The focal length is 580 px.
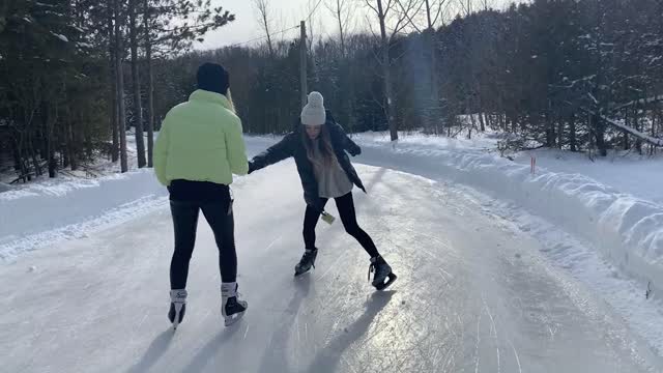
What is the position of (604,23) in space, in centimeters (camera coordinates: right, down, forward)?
(758, -453, 1602)

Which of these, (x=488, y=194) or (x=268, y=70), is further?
(x=268, y=70)

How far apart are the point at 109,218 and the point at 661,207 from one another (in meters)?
7.81

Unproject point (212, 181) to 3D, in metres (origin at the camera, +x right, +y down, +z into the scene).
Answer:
(-0.84, -0.03, 4.09)

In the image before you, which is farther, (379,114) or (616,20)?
(379,114)

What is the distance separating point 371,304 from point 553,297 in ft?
5.13

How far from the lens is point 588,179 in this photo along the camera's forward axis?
28.3 ft

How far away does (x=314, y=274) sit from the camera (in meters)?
5.76

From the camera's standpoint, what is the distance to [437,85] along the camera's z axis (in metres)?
35.5

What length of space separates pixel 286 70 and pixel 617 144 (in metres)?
37.0

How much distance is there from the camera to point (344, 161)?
525cm

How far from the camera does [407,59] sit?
43.3m

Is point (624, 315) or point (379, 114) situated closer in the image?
point (624, 315)

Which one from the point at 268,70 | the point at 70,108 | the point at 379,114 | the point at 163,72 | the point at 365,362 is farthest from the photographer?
the point at 268,70

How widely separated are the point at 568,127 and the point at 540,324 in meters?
14.1

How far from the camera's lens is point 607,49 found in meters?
15.7

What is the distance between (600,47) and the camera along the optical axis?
15727 millimetres

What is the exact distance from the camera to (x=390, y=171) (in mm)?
17016

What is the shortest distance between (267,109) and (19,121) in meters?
34.4

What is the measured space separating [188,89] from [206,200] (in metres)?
54.1

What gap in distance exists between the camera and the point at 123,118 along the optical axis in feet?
68.1

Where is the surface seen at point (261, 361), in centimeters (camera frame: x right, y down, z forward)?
(-46, 115, 381)

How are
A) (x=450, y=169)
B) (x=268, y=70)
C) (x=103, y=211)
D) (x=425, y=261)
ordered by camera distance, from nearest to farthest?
(x=425, y=261) < (x=103, y=211) < (x=450, y=169) < (x=268, y=70)
